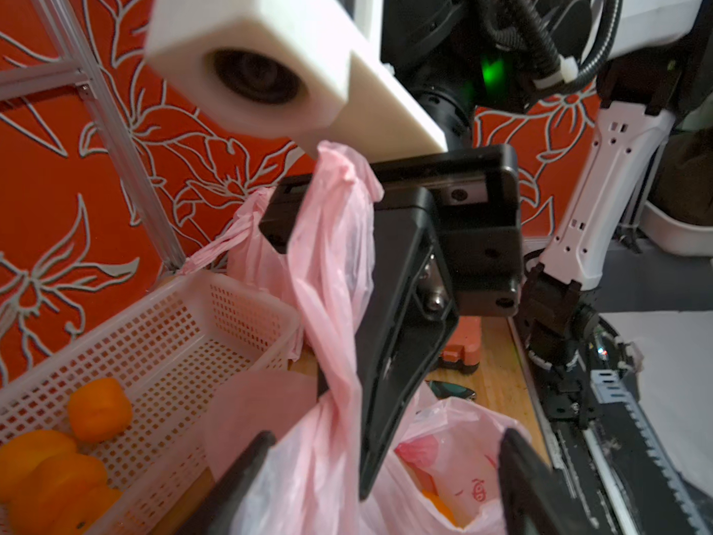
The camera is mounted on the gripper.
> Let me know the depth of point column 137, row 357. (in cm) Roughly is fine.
56
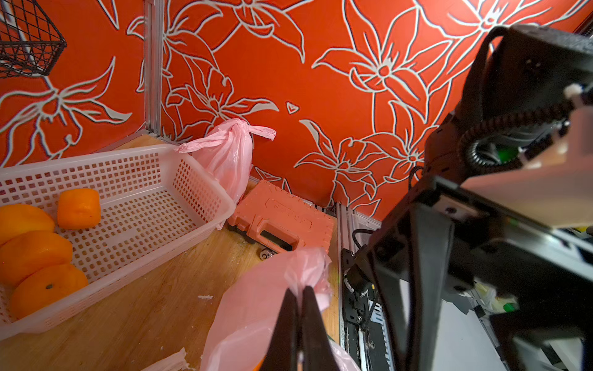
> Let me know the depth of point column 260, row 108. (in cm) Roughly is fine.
70
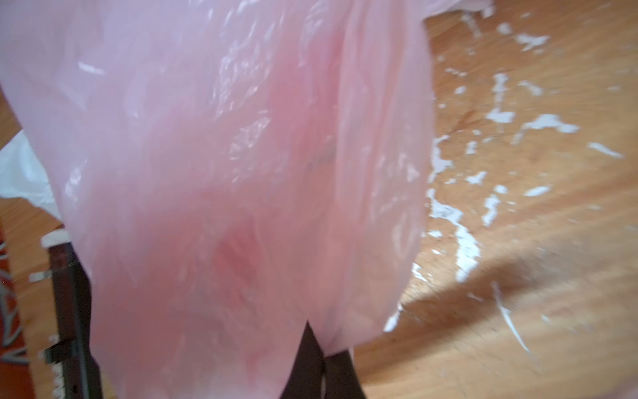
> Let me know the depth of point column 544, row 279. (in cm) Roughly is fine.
16
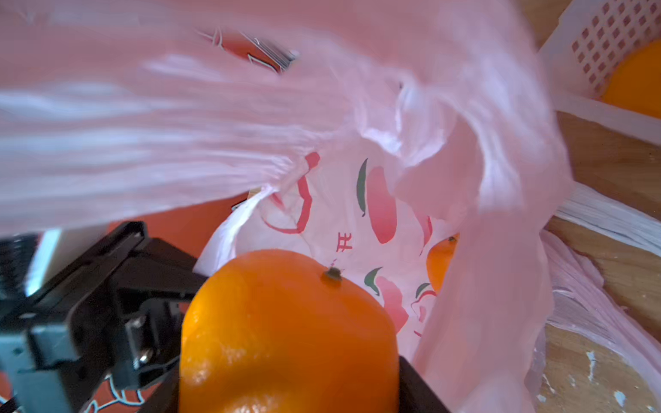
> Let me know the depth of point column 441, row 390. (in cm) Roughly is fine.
17
